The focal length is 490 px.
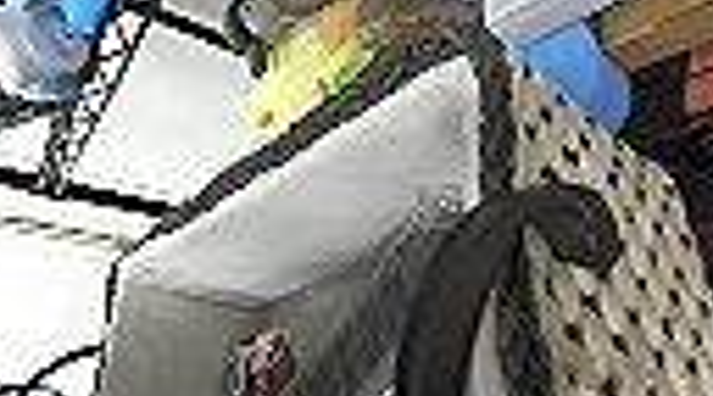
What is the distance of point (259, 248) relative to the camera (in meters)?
0.327

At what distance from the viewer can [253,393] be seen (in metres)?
0.365

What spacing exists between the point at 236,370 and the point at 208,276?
82 millimetres

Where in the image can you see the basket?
(654, 276)

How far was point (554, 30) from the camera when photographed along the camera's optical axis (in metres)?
0.433

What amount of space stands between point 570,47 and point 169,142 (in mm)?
954

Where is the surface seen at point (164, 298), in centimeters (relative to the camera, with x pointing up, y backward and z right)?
(-8.1, -38.3, -15.5)

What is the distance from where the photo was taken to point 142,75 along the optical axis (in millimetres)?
906

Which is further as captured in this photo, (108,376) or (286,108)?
(286,108)

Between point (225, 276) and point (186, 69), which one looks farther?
point (186, 69)

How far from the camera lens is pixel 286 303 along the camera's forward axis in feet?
1.281

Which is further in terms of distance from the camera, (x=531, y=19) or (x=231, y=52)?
(x=231, y=52)

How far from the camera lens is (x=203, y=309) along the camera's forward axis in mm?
391

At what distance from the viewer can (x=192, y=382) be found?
0.381 meters

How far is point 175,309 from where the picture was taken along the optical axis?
38.4 cm

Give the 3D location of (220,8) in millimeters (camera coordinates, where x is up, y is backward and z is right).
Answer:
(322, -808, -232)

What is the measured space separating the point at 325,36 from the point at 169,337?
0.550 metres

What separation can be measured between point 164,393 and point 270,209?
0.197m
